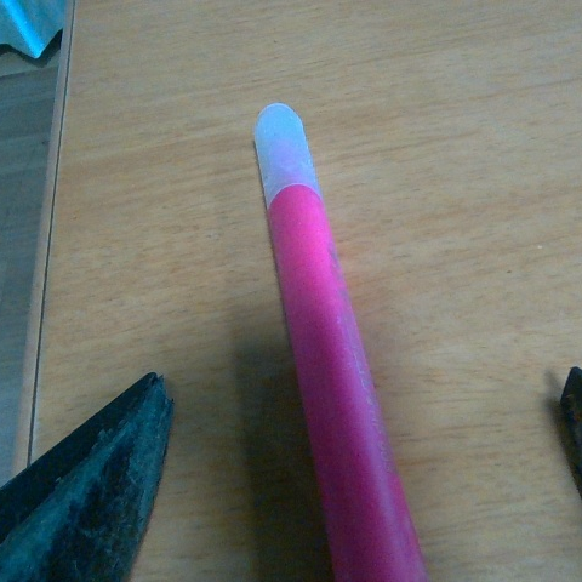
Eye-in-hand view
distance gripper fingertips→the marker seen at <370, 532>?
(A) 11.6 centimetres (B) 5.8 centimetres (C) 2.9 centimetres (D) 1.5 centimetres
C
